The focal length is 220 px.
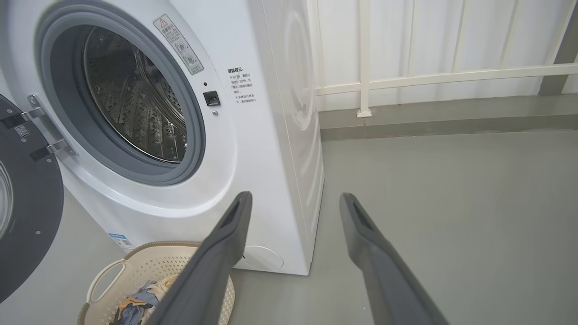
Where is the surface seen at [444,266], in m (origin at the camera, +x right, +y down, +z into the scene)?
(0.356, 0.244, 0.500)

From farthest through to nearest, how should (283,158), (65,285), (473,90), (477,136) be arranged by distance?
(473,90) → (477,136) → (65,285) → (283,158)

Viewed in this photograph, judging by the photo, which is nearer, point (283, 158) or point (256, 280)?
point (283, 158)

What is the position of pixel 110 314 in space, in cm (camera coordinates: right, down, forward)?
(-39.3, 34.0, 46.8)

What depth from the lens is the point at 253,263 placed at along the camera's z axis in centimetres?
55.8

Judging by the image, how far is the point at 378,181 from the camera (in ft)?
2.581

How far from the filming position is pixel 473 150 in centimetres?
81.7

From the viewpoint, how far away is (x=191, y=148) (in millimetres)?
407

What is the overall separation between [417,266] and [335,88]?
2.606 feet

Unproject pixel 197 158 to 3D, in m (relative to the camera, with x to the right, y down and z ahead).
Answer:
(-0.172, -0.004, 0.418)

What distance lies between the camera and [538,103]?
2.870 ft

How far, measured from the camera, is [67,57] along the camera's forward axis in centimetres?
40.6

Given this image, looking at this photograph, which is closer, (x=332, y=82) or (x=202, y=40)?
(x=202, y=40)

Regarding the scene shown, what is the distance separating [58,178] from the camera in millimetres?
459

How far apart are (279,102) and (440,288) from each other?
0.509 meters

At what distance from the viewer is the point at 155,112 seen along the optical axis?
21.47 inches

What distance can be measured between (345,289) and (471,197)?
18.38 inches

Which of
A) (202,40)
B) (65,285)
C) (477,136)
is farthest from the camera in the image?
(477,136)

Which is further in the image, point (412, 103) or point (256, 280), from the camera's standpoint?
point (412, 103)

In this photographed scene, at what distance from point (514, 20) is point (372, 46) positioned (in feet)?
1.682

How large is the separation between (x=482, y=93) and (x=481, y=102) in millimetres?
62

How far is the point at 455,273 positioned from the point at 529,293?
130 mm

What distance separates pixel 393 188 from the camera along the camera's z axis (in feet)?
2.445
